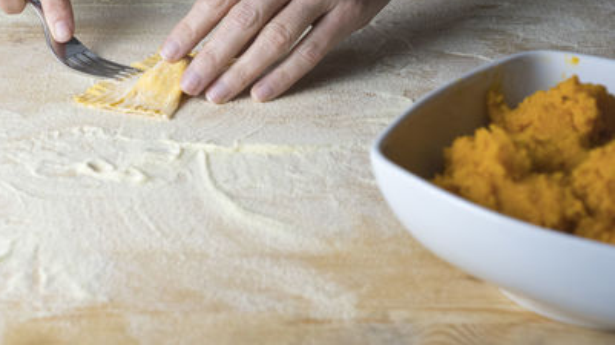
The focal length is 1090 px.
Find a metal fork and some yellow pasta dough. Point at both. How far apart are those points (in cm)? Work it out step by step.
Metal fork: pixel (78, 52), depth ≈ 70.6 cm
Yellow pasta dough: pixel (141, 89), depth ≈ 65.7 cm
Difference across the image ≈ 5.2 cm
Depth difference = 70.6 - 65.7 = 4.9 cm
Total distance = √(difference across the image² + depth difference²) = √(5.2² + 4.9²) = 7.1 cm
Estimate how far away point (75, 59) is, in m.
0.70
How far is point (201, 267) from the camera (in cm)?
52.9
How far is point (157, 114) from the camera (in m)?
0.64
